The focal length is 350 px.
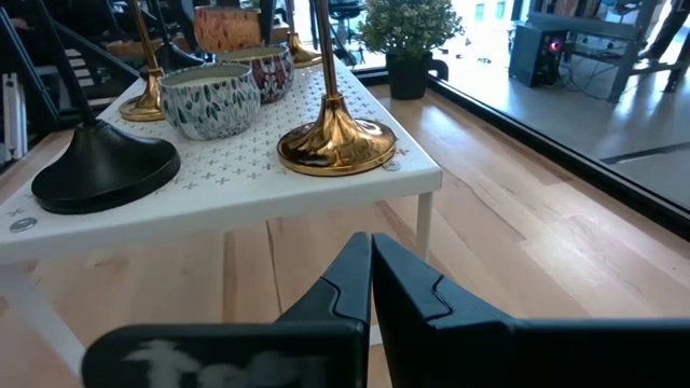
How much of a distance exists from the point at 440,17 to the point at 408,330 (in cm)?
59.6

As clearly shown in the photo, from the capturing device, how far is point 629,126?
2463 millimetres

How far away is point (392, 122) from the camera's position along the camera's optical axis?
21.4 cm

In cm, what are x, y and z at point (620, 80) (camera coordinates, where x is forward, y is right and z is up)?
(276.3, 219.5, 92.9)

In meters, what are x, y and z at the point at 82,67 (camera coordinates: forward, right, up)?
(1.595, -1.200, 0.596)

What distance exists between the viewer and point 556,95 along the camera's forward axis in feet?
10.062

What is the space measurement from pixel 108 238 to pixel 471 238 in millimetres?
290

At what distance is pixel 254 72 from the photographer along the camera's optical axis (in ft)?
0.810

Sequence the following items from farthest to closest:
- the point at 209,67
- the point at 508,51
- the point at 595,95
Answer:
the point at 508,51 > the point at 595,95 > the point at 209,67

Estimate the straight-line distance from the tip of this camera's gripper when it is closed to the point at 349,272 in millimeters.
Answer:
33

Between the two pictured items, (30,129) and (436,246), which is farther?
(30,129)

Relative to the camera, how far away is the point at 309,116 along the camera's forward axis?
0.240 m

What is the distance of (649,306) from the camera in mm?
264

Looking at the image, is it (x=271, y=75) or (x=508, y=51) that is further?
(x=508, y=51)

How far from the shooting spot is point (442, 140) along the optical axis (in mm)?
516

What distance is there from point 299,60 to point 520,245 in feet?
0.932

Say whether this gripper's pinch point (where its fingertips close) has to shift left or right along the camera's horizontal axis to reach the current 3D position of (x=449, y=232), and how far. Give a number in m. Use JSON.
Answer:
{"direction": "right", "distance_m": 0.092}

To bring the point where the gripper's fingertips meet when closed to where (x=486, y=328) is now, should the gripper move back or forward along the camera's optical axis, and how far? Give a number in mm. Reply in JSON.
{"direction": "back", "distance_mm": 67}

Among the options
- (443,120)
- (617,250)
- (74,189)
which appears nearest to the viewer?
(74,189)

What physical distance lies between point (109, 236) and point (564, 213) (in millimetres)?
388

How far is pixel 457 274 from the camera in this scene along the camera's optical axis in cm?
29.9

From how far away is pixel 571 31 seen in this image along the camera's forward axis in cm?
288.0

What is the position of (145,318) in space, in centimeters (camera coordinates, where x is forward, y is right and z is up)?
(27.8, -15.9, -9.7)

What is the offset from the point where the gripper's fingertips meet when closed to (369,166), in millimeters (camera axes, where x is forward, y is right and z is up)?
(64, 2, 34)

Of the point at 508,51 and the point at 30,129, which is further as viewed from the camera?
the point at 508,51

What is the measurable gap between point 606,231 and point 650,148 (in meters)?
2.524

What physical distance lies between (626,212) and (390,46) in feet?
1.348
